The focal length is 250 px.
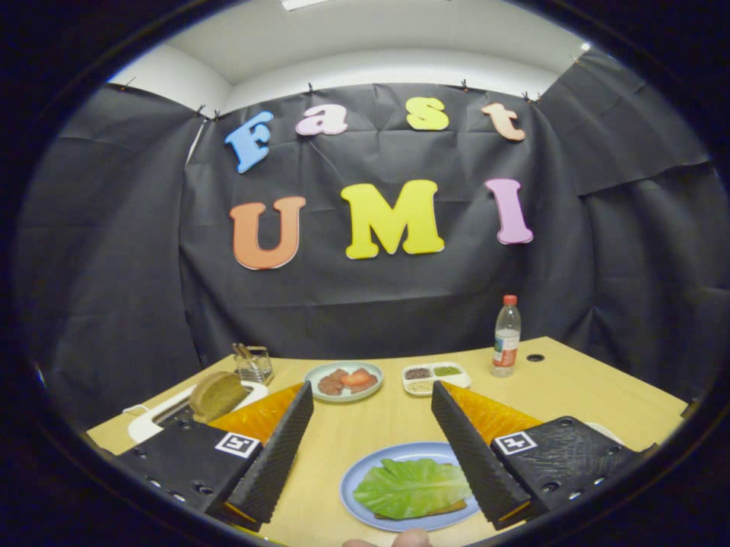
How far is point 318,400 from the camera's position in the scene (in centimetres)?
49.7

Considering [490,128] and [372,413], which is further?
[490,128]

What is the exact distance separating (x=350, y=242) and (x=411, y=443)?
76.0 cm

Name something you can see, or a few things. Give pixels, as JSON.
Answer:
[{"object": "toaster", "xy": [148, 421]}, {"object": "bread", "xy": [417, 510]}, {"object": "white wall", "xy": [380, 64]}, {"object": "pale wooden worktop", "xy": [570, 390]}]

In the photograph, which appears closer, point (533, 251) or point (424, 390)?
point (424, 390)

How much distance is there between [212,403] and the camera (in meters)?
0.170

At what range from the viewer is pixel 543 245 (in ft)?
2.661

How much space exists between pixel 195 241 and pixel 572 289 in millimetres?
1628

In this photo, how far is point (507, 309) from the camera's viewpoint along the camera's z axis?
508mm

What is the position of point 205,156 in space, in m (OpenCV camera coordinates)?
(-0.771, -0.642, 0.840)

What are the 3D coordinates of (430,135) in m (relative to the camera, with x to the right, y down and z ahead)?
(0.264, -0.676, 0.855)

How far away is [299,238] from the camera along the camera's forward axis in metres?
0.902

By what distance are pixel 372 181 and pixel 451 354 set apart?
76.9 centimetres

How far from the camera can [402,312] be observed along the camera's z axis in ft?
2.874

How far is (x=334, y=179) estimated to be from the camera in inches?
35.20

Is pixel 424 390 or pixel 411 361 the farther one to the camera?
pixel 411 361

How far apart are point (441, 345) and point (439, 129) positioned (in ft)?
3.405

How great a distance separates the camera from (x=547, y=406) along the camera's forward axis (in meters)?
0.315
